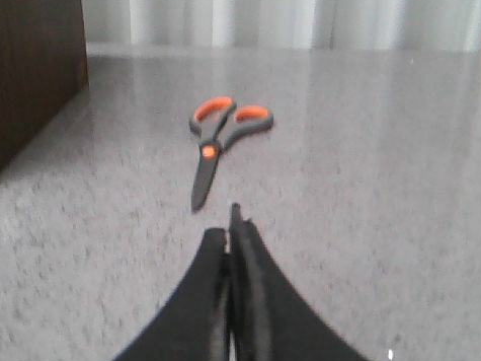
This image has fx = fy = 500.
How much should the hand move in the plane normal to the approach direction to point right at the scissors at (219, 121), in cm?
1.0 cm to the left, 8.6 cm down
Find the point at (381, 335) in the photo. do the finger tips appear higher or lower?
Higher
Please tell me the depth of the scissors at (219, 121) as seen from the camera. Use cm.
Around 46.2 cm
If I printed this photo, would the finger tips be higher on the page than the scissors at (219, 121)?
No
